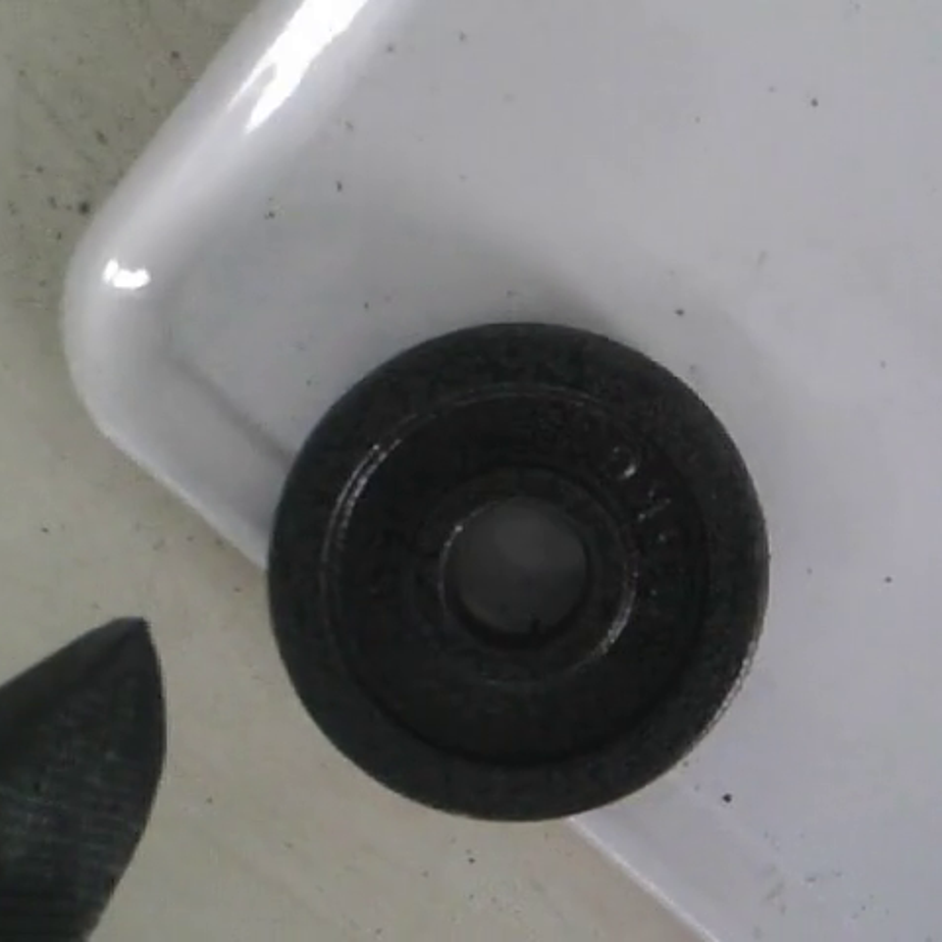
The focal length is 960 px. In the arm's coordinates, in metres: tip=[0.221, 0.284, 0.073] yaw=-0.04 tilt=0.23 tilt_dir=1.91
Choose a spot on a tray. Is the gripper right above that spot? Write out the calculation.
Tray: pixel (899, 256)
Where the gripper would land: (600, 555)
Gap right in the image ≈ 0.056 m
Gap up in the image ≈ 0.057 m
Image right, in the arm's axes = (cos(yaw), sin(yaw)) = (cos(-0.04), sin(-0.04)) = (0.999, -0.040)
Image up, in the arm's axes = (-sin(yaw), cos(yaw)) = (0.040, 0.999)
Move = gap right * image right + gap up * image up = 0.056 * (0.999, -0.040) + 0.057 * (0.040, 0.999) = (0.058, 0.055) m
Goal = tip + move = (0.221, 0.284) + (0.058, 0.055) = (0.279, 0.339) m
Length of the move = sqrt(0.058^2 + 0.055^2) = 0.080 m
Lined up (within 0.02 m)? 0.080 >= 0.02, so no
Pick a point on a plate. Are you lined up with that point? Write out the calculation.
Plate: pixel (517, 570)
Where the gripper would land: (600, 555)
Gap right in the image ≈ -0.017 m
Gap up in the image ≈ -0.007 m
Image right, in the arm's axes = (cos(yaw), sin(yaw)) = (cos(-0.04), sin(-0.04)) = (0.999, -0.040)
Image up, in the arm's axes = (-sin(yaw), cos(yaw)) = (0.040, 0.999)
Move = gap right * image right + gap up * image up = -0.017 * (0.999, -0.040) + (-0.007) * (0.040, 0.999) = (-0.017, -0.006) m
Goal = tip + move = (0.221, 0.284) + (-0.017, -0.006) = (0.204, 0.278) m
Length of the move = sqrt((-0.017)^2 + (-0.006)^2) = 0.018 m
Lined up (within 0.02 m)? 0.018 < 0.02, so yes
